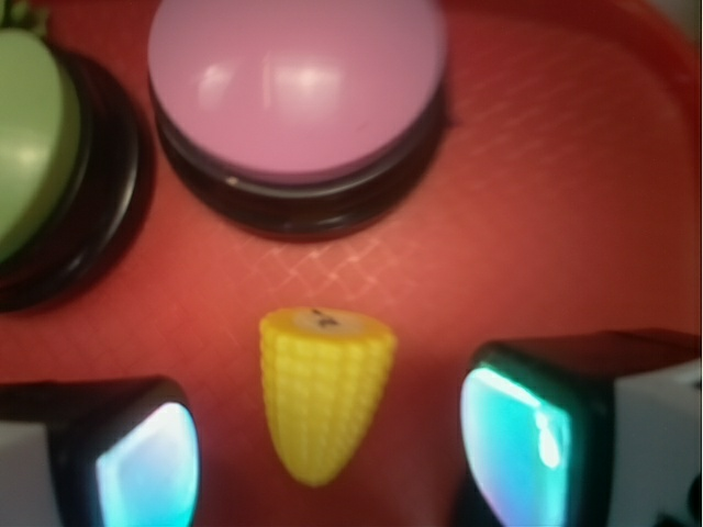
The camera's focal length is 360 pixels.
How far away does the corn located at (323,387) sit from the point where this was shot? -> Around 0.080 meters.
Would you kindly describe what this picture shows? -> A yellow toy piece of corn sits on a textured red tray between two glowing gripper fingers, with a pink-topped and a green-topped round button behind it.
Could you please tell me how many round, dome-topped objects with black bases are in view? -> Two of them.
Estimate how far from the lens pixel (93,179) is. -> Around 0.091 meters.
